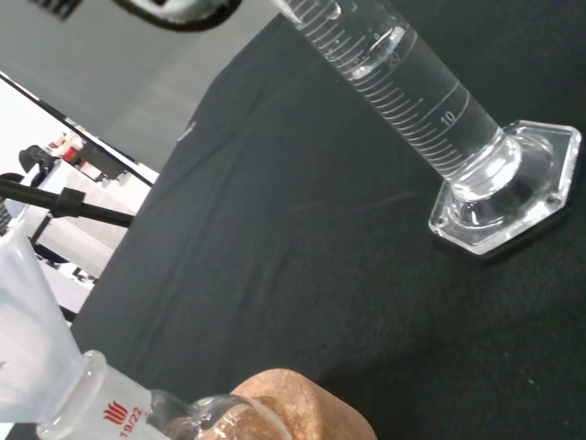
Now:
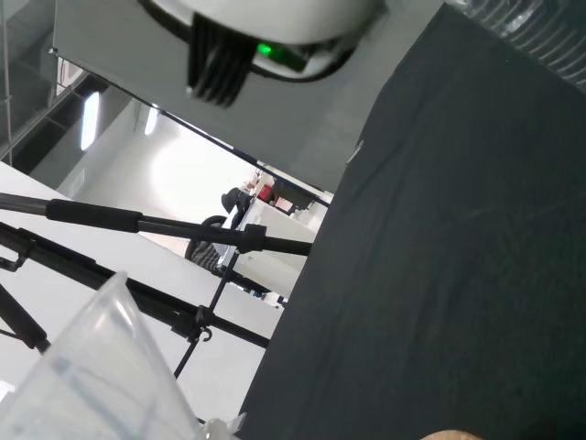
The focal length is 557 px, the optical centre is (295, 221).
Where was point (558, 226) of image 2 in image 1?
[364, 224]
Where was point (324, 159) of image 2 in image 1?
[146, 130]
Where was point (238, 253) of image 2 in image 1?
[51, 217]
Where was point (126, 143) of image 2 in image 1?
out of view
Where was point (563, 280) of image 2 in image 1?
[363, 265]
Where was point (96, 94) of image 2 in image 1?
out of view
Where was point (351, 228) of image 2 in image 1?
[180, 205]
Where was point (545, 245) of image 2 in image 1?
[353, 237]
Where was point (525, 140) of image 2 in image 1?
[345, 152]
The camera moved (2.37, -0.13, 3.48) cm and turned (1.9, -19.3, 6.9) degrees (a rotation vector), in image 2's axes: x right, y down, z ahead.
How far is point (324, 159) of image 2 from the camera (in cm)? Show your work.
Same point in image 1: (146, 130)
Lens distortion: small
Corrected for the turn = (146, 130) rotated by (-1.9, 19.3, -6.9) degrees = (329, 158)
Disparity in x = 329 − 324 = 5 px, too small to triangulate
Estimated depth ≈ 213.0 cm
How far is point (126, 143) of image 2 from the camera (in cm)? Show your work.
Same point in image 1: out of view, so can't triangulate
Estimated depth ≈ 555.8 cm
